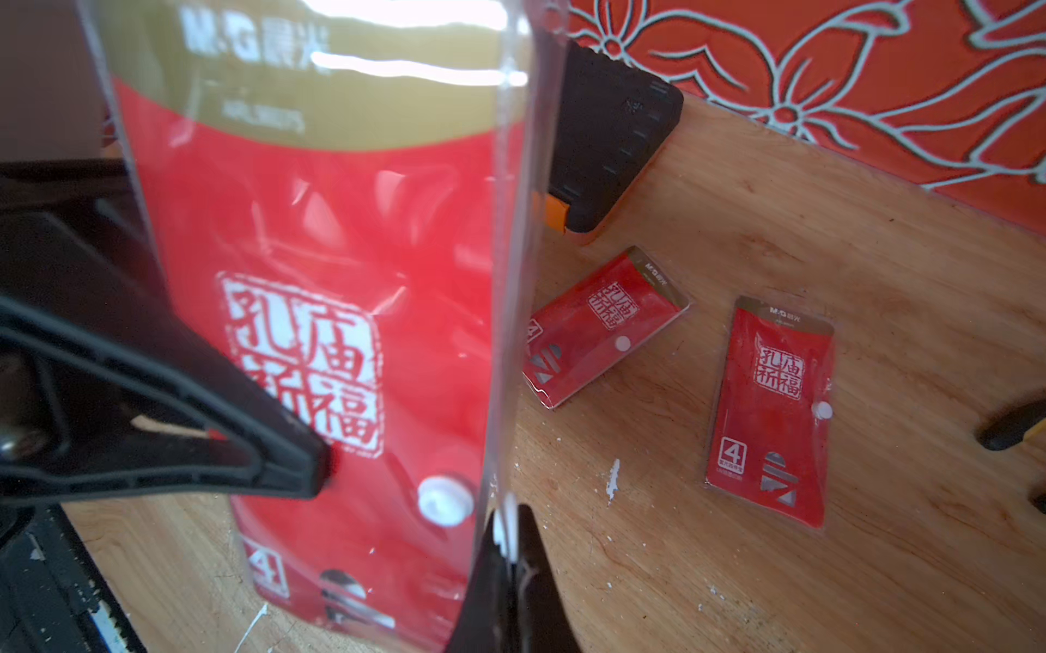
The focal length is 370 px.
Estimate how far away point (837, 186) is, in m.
0.388
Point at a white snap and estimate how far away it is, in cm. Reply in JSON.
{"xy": [444, 497], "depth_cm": 9.6}
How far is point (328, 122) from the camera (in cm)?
6.3
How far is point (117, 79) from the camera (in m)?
0.067
